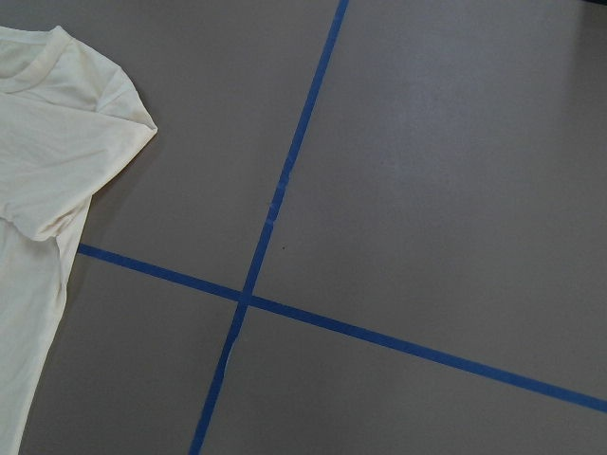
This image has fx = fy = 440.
whats closer to the camera pixel (41, 153) or pixel (475, 362)
Answer:
Pixel (475, 362).
Report the depth value at pixel (565, 96).
Answer:
About 444 millimetres.
Report the depth value at pixel (253, 328).
Answer:
About 411 millimetres.
What distance separates pixel (417, 272) from the camera?
Answer:
About 414 millimetres.
If I drew a straight line from pixel (245, 259) to pixel (565, 96), how long would it be?
Answer:
About 363 millimetres.
How far away from the viewer does pixel (70, 179) sit?
Answer:
About 448 millimetres.
